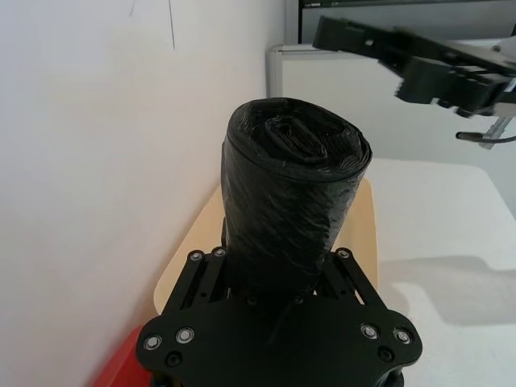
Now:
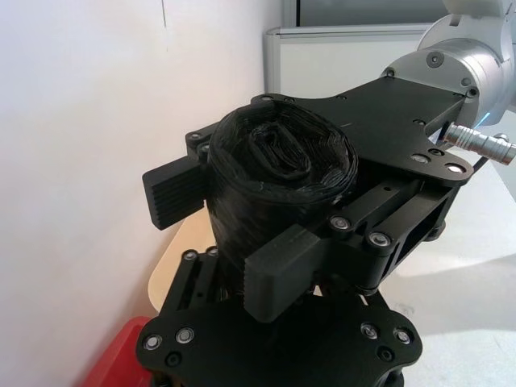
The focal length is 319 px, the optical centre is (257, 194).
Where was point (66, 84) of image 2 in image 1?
[84, 102]
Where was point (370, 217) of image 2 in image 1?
moved
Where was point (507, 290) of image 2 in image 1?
[503, 301]
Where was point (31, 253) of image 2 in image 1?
[47, 259]
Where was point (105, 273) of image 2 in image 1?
[113, 280]
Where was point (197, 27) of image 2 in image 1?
[203, 47]
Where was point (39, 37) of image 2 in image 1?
[62, 60]
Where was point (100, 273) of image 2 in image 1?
[109, 280]
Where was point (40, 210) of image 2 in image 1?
[57, 219]
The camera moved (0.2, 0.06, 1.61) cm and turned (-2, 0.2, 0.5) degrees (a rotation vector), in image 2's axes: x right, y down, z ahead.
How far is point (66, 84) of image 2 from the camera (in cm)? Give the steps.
Same point in image 1: (84, 102)
Lens distortion: small
Without the rotation = (84, 102) rotated by (2, -0.2, -0.5) degrees = (80, 91)
Parallax in x = 80 − 66 = 14 px
Pixels from centre = 80 − 257 = -177 px
Depth = (focal length × move right − pixels from centre × move ahead) / parallax = (319 × 0.2 − (-177) × 1.61) / 14 = (63.8 − (-284.97)) / 14 = 348.77 / 14 = 24.9 cm
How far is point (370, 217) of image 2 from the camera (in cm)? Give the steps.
Same point in image 1: it moved, so can't triangulate
Depth ≈ 8.1 cm
